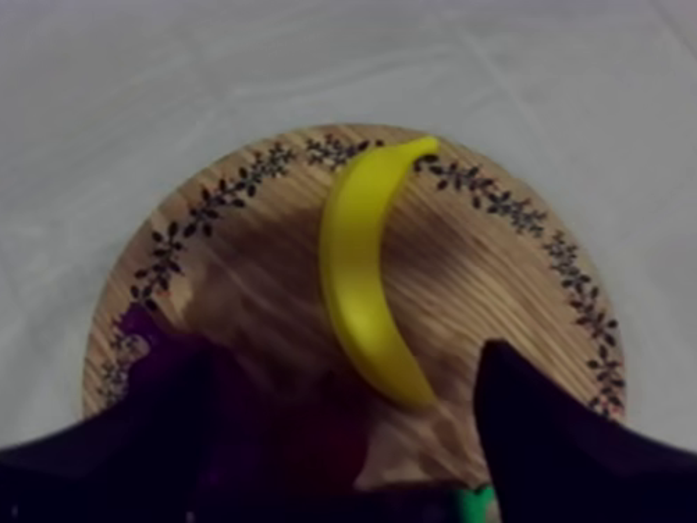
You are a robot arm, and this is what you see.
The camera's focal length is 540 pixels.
lens-to-banana near (365, 271) distance:
26.4 centimetres
distance from camera to the board near (540, 230):
30.6 centimetres
camera range to the spot at (36, 280):
27.8 centimetres
range to the spot at (262, 388):
27.8 centimetres
the banana near (365, 271) → the spot at (694, 328) length:
23.7 centimetres
the spot at (291, 309) distance from viewpoint:
28.9 centimetres
lens-to-spot at (107, 162) distance:
29.8 centimetres
range to the spot at (303, 138):
30.7 centimetres
